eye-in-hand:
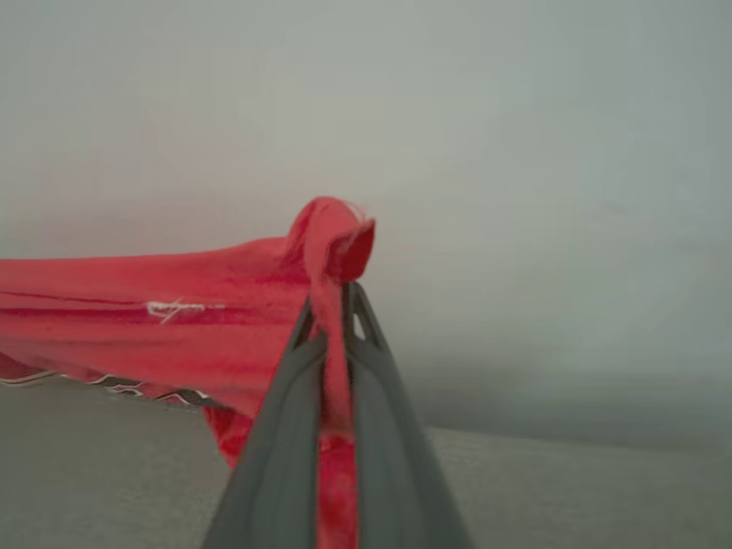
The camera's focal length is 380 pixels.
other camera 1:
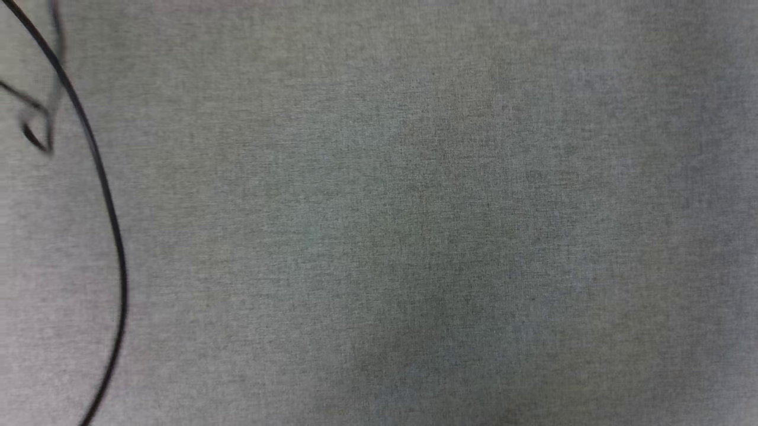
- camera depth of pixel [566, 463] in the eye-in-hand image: 0.265 meters
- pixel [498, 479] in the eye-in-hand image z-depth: 0.250 meters
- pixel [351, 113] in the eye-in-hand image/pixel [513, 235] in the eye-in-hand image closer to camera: pixel [351, 113] in the eye-in-hand image
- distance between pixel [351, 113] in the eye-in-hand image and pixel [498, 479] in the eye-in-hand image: 0.248 meters
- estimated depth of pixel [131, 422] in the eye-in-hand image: 0.286 meters
